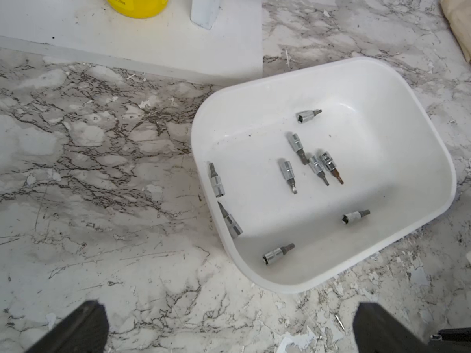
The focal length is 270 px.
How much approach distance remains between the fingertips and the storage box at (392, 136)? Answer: 232 mm
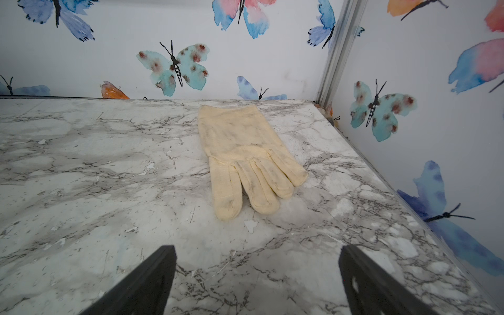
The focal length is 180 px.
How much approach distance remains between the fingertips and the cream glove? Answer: 171 mm
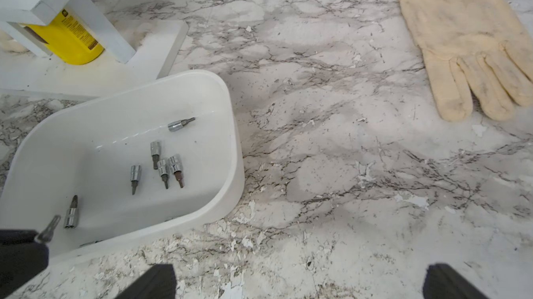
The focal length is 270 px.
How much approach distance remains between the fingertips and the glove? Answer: 288 mm
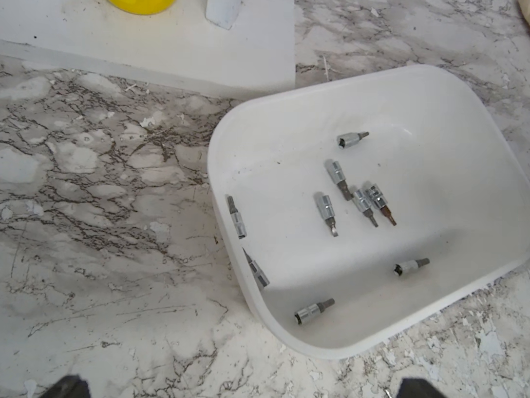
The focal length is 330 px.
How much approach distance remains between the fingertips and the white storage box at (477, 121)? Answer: 220 mm
